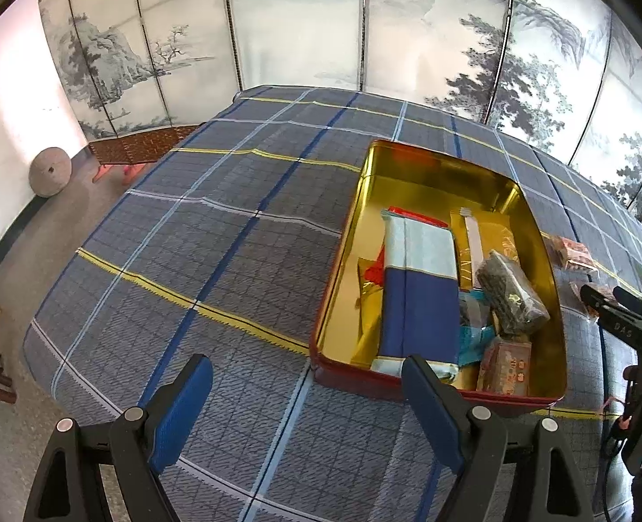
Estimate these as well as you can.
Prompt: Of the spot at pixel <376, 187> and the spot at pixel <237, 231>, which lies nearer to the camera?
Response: The nearer one is the spot at pixel <237, 231>.

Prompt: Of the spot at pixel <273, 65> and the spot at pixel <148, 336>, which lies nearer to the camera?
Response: The nearer one is the spot at pixel <148, 336>.

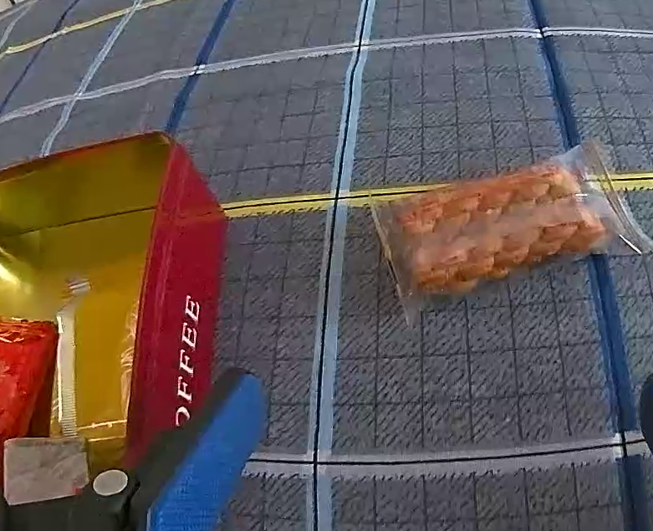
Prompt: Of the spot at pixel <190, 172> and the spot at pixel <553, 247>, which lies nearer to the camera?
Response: The nearer one is the spot at pixel <553, 247>.

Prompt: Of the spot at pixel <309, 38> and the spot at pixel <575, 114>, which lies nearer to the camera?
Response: The nearer one is the spot at pixel <575, 114>.

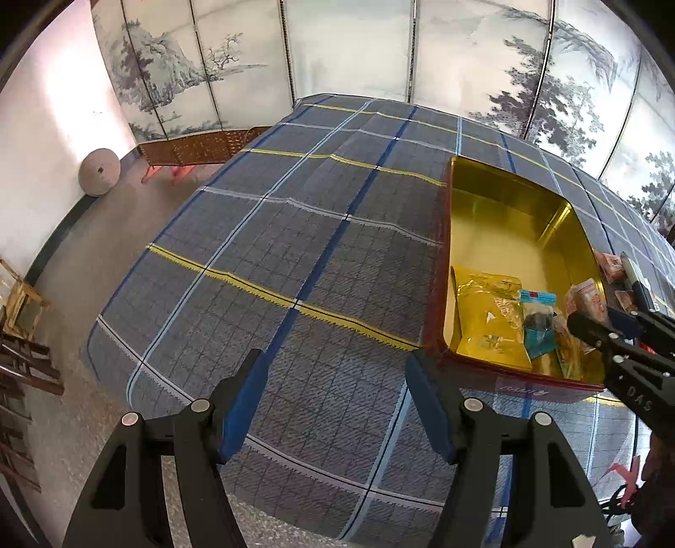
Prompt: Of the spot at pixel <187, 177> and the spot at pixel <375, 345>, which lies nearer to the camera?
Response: The nearer one is the spot at pixel <375, 345>.

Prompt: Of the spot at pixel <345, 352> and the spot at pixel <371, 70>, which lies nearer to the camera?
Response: The nearer one is the spot at pixel <345, 352>.

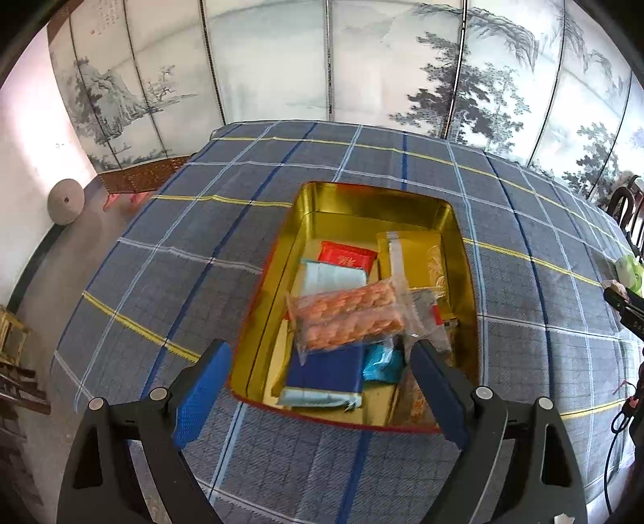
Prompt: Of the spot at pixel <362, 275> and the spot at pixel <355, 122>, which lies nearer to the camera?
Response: The nearer one is the spot at pixel <362, 275>.

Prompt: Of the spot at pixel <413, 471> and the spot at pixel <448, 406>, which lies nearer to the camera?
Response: The nearer one is the spot at pixel <448, 406>.

